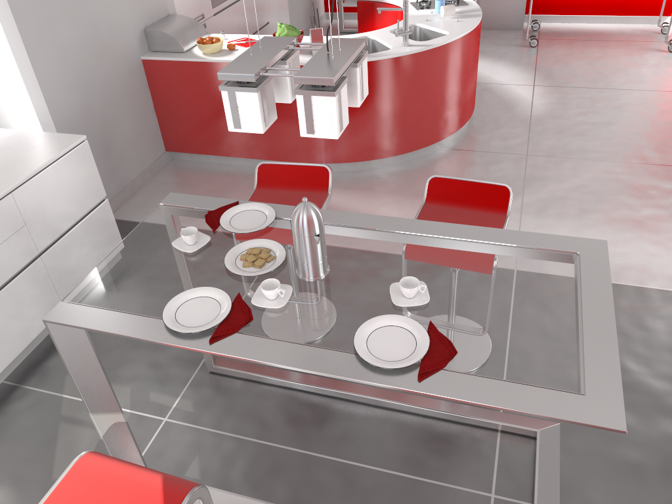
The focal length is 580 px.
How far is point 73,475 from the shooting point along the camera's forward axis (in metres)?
1.68

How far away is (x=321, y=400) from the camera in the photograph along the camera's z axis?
2767mm

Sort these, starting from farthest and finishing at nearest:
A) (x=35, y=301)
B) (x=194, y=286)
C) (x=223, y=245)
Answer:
(x=35, y=301) → (x=223, y=245) → (x=194, y=286)

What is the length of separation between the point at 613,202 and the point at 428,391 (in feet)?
9.99

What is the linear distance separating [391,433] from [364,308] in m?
1.04

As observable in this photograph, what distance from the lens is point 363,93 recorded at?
161 centimetres

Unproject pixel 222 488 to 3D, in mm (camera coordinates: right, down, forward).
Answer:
(-476, 989, 2432)

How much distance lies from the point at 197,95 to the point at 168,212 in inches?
95.2

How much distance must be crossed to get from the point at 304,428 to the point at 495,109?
149 inches

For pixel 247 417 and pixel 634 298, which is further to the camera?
pixel 634 298

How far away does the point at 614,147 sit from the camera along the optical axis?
4.60m

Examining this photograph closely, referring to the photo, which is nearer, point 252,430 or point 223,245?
point 223,245

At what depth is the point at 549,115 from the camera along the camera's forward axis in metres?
5.16

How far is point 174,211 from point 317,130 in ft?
3.53

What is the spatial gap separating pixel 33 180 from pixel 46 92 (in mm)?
906

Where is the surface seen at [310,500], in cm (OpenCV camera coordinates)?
(-10, 101, 236)

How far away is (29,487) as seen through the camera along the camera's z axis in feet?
8.19

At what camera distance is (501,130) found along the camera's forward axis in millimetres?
4979

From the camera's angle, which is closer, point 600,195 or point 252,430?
point 252,430

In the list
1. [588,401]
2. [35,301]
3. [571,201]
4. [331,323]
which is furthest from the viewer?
[571,201]

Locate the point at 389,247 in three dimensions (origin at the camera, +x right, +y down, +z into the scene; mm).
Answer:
(187, -17, 2032)

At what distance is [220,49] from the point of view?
434cm

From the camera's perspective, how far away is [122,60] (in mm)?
4214
